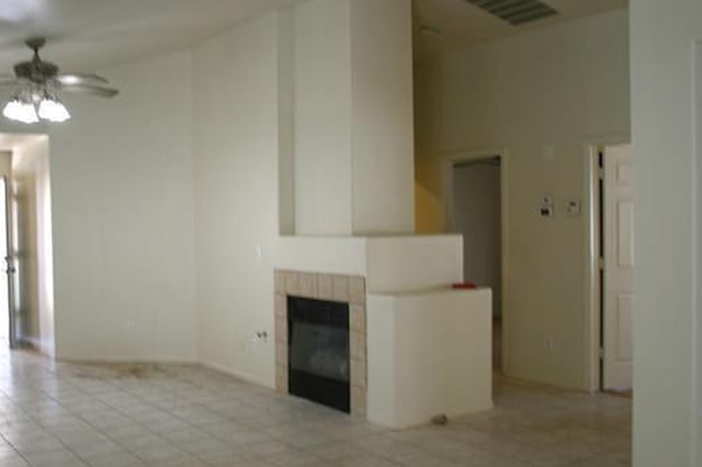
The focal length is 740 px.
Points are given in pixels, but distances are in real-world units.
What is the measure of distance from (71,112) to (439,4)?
3806 millimetres

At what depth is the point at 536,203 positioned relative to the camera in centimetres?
629

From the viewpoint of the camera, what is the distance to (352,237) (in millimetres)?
5211

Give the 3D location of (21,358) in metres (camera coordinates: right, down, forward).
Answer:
(-3.42, 1.30, 7.56)

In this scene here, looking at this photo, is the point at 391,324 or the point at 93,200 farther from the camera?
the point at 93,200

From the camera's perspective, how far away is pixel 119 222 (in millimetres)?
7275

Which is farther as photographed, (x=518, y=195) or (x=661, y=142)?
(x=518, y=195)

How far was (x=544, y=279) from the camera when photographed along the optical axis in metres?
6.23

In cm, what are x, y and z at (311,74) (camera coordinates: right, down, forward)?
(-31, -124, 580)

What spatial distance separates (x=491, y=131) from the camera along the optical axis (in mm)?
6641

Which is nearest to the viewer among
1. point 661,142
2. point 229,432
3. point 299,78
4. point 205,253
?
point 661,142

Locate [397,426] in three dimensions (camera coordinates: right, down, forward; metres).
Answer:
(0.30, 1.26, 4.85)

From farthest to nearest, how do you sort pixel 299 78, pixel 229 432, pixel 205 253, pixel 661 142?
pixel 205 253 > pixel 299 78 > pixel 229 432 > pixel 661 142

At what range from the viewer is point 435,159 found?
719cm

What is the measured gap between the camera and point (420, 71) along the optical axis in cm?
730

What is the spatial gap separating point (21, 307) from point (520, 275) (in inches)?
229

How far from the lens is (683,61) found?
3.26 metres

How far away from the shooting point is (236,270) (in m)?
6.58

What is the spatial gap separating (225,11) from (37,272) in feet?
13.2

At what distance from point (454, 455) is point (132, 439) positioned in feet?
6.66

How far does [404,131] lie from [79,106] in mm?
3535

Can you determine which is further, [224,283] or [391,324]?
[224,283]

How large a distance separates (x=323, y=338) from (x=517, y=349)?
1.88 m
